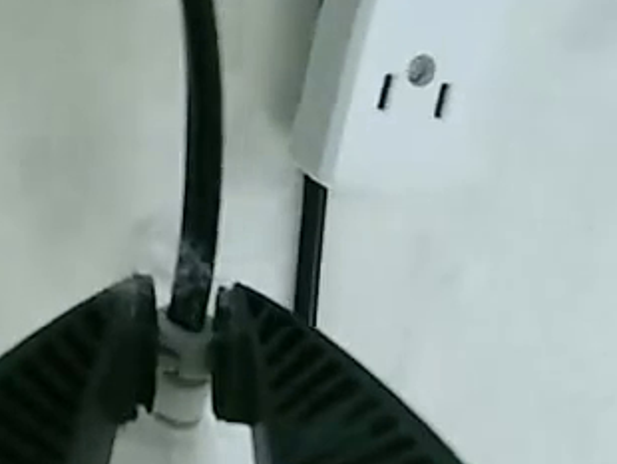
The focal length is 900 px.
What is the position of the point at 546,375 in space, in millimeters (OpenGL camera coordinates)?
(52, -32, -211)

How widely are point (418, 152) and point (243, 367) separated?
72 mm

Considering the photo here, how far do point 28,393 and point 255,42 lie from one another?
107 millimetres

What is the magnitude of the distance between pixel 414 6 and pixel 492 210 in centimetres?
5.5

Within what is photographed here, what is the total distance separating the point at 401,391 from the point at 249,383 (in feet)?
0.304

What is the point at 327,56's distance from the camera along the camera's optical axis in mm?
177

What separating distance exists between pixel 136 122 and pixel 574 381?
4.44 inches

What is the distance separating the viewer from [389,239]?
0.202 meters

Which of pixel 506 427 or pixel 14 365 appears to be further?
pixel 506 427

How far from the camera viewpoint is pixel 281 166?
0.196m

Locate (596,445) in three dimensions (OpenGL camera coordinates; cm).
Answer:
(6.4, -4.7, -21.5)

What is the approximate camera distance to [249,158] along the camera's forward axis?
19.4 centimetres

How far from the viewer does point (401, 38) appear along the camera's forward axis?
17.0 centimetres

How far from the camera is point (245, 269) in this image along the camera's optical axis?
198 mm

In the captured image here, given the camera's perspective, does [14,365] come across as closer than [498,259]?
Yes

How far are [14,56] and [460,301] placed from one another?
110 millimetres

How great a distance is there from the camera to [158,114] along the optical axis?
0.623ft

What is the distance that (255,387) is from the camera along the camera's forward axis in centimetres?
11.5

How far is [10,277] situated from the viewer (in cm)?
18.9

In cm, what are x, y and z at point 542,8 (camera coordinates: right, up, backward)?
(5.0, 4.8, -20.1)
